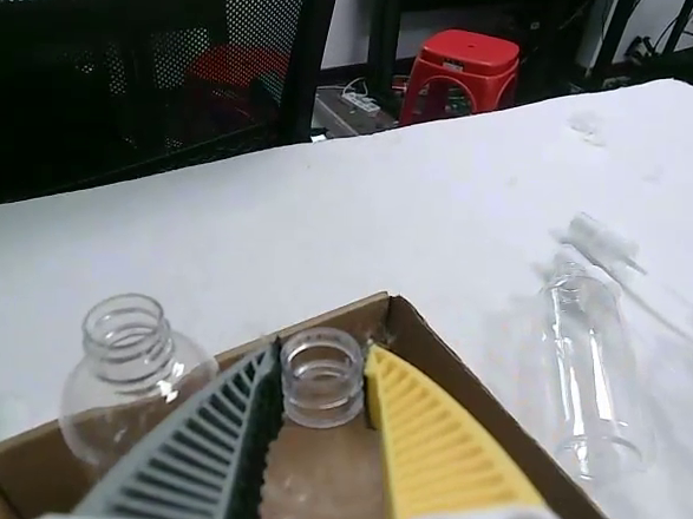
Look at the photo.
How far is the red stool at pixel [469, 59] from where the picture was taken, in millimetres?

Approximately 1543 millimetres.

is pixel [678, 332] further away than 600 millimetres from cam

No.

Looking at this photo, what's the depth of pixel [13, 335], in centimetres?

That's 24.3 centimetres.

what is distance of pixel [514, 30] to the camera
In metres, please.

The camera is 2.184 metres from pixel [514, 30].

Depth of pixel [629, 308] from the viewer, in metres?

Its depth is about 0.309 metres.

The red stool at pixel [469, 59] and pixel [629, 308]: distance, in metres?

roughly 1.384 metres

